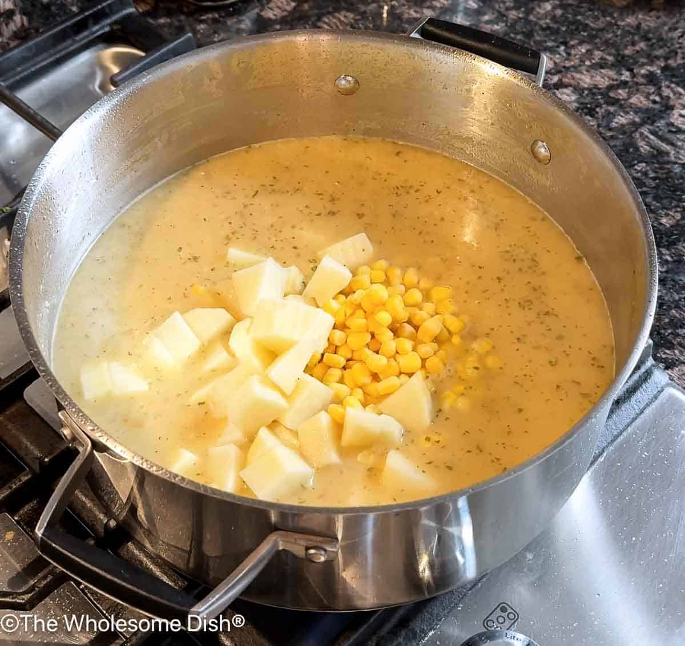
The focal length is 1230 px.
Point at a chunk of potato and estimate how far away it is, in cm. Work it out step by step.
Position in the image: (277, 474)
Edges: (243, 479), (311, 467)
Size in the image = sqrt((311 - 243)^2 + (479 - 467)^2) = 69 px
True size ≈ 2.9 cm
Distance from the camera = focal length * true size / size in the image = 1230 * 2.9 / 69 = 51.7 cm
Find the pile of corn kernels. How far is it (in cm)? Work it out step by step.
Position in the image: (394, 339)
Edges: (312, 356), (487, 339)
Size in the image = sqrt((487 - 312)^2 + (356 - 339)^2) = 176 px
True size ≈ 8.1 cm
Distance from the camera = focal length * true size / size in the image = 1230 * 8.1 / 176 = 56.6 cm
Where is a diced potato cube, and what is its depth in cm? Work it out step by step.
Position in the image: (290, 324)
Edges: (252, 324), (333, 325)
Size in the image = sqrt((333 - 252)^2 + (325 - 324)^2) = 81 px
True size ≈ 3.6 cm
Distance from the camera = focal length * true size / size in the image = 1230 * 3.6 / 81 = 54.7 cm
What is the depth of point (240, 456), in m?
0.523
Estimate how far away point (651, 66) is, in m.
0.739
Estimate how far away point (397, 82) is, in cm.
63.0
